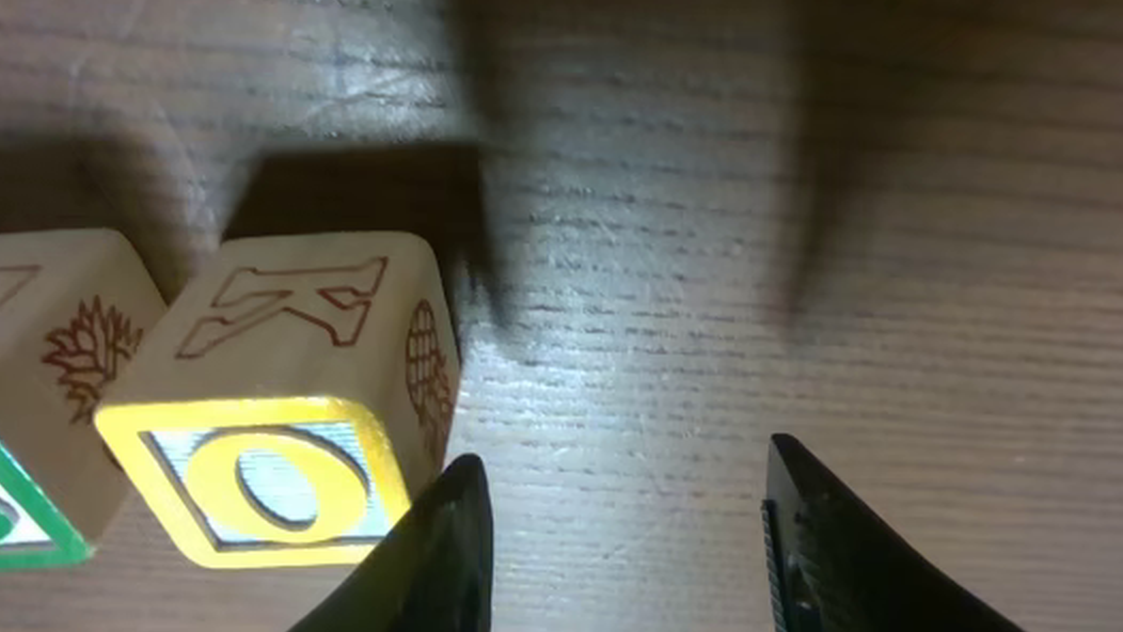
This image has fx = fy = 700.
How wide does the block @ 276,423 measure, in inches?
~1.6in

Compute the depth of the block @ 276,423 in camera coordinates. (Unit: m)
~0.072m

